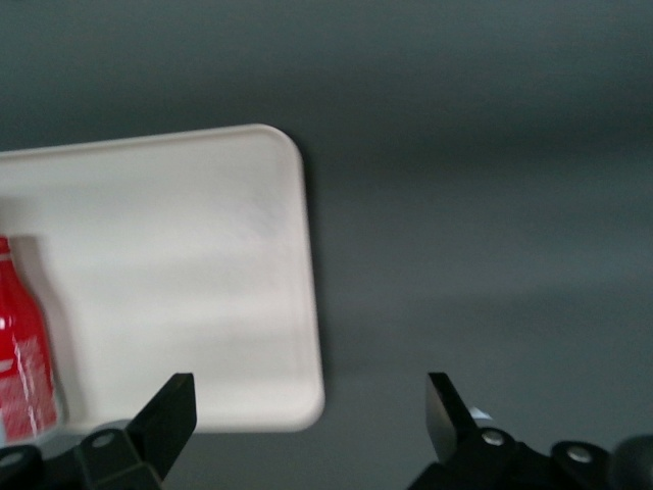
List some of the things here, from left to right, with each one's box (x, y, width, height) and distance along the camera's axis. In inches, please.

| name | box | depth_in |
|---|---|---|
| white tray | [0, 125, 323, 306] | 14.3 |
| red bottle | [0, 236, 59, 209] | 13.5 |

